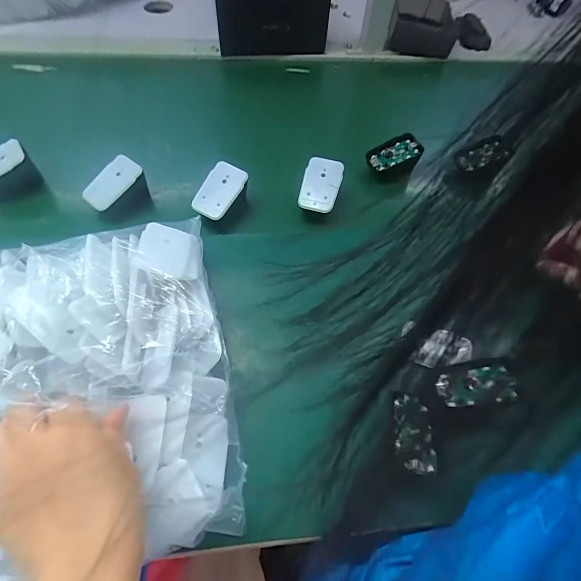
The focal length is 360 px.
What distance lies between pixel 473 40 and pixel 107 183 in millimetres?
717

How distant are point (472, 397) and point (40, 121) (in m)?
0.790

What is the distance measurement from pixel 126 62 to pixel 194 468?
64.1 cm

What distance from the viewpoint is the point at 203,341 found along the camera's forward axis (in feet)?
0.975

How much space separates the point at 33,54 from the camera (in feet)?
1.830

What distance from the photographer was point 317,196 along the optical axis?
1.400ft

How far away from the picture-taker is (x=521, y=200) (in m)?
0.507

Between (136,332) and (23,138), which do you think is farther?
(23,138)

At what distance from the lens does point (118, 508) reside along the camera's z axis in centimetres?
20.1

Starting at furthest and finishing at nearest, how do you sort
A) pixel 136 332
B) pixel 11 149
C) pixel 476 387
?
pixel 11 149
pixel 476 387
pixel 136 332

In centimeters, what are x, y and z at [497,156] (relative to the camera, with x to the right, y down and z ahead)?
(28.6, -18.5, 49.3)

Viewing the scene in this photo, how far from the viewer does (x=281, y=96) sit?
67.1 centimetres

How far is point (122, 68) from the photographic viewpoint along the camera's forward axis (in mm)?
600

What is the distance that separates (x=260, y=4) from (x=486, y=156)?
466mm

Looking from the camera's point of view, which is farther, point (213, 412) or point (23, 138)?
point (23, 138)

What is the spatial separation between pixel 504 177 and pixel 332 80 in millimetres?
371

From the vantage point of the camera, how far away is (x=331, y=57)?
63.8cm

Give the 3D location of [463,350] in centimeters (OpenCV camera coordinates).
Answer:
(17.5, 6.0, 36.1)

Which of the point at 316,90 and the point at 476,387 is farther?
the point at 316,90

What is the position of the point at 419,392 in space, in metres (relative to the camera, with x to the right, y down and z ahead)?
(0.118, 0.093, 0.325)

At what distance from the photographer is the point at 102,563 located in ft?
0.607

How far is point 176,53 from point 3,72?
27.2cm

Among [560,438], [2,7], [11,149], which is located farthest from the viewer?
[2,7]
